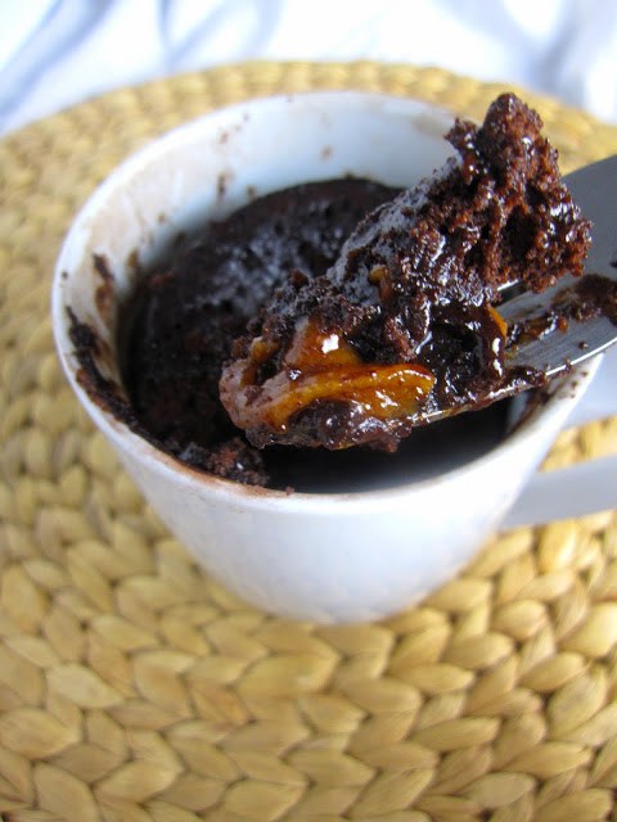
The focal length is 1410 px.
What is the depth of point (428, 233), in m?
0.199
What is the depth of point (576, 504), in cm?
23.9
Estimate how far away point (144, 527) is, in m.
0.268
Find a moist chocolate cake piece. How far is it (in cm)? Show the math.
Pixel: (410, 297)
Opposite edges: (256, 443), (554, 163)
Apparent size = √((554 - 256)² + (443 - 163)²) = 409 px
Physical size ≈ 5.8 cm
Depth = focal length · physical size / apparent size = 1410 · 5.8 / 409 = 20.0 cm
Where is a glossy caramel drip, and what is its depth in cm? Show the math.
Pixel: (321, 380)
Opposite edges: (221, 383), (432, 380)
Apparent size = √((432 - 221)² + (383 - 380)²) = 211 px
Physical size ≈ 2.9 cm
Depth = focal length · physical size / apparent size = 1410 · 2.9 / 211 = 19.4 cm
